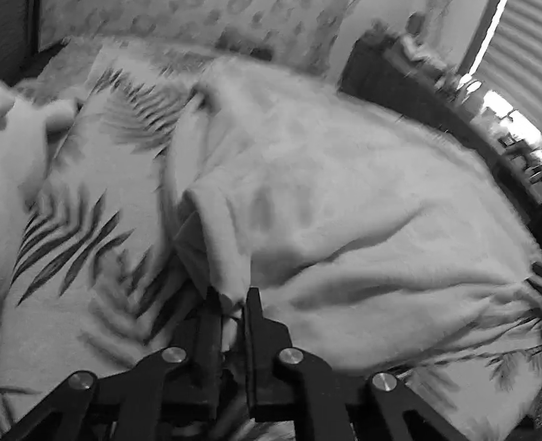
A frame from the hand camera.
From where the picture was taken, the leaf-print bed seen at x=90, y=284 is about 11.7 cm away.
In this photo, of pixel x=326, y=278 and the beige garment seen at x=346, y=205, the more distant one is the beige garment seen at x=346, y=205.
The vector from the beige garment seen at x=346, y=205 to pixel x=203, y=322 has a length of 13.1 cm.
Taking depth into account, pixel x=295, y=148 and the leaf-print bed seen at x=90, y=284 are 16.8 cm apart.
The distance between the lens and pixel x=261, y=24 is 177.2 cm.
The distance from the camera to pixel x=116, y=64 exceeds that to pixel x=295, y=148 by 6.1 cm.
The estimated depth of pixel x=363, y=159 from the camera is 26.9 cm.
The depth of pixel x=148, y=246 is 14.2 cm.
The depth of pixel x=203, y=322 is 9.2 cm.
